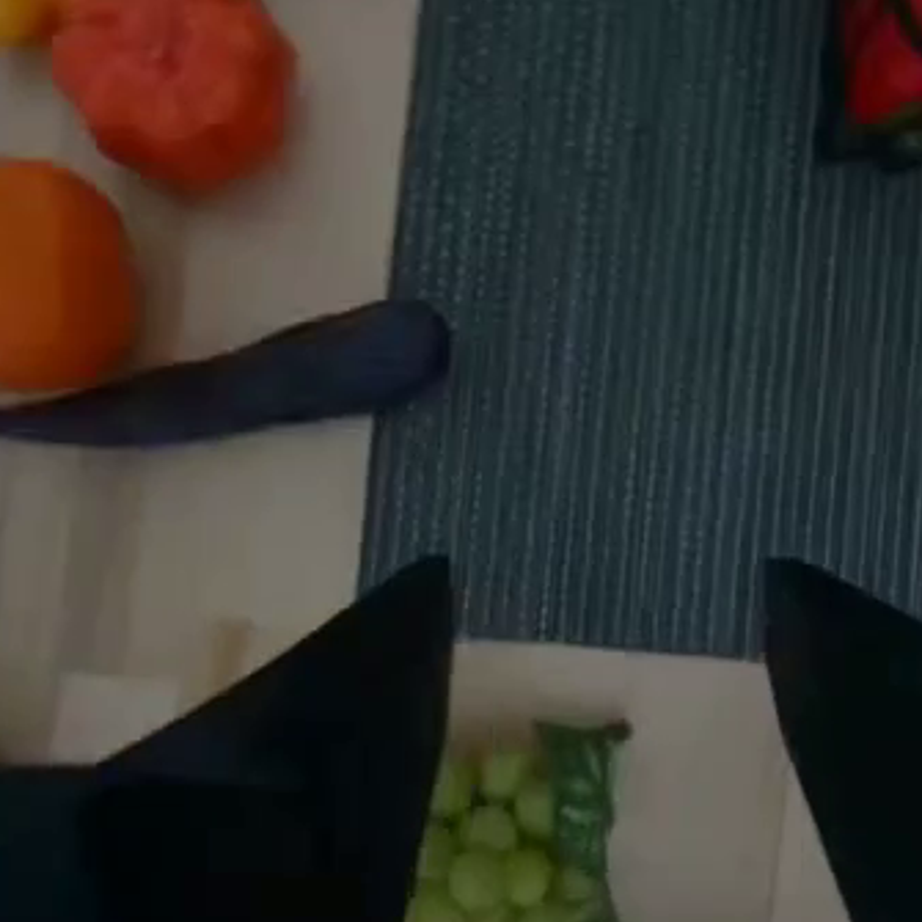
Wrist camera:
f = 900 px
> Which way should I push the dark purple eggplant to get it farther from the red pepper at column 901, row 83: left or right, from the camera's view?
Left
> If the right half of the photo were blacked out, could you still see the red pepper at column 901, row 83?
No
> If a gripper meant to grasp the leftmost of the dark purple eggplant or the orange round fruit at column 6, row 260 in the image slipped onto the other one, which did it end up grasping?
The dark purple eggplant
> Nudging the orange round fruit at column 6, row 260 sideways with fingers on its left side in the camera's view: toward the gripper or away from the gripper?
Toward the gripper
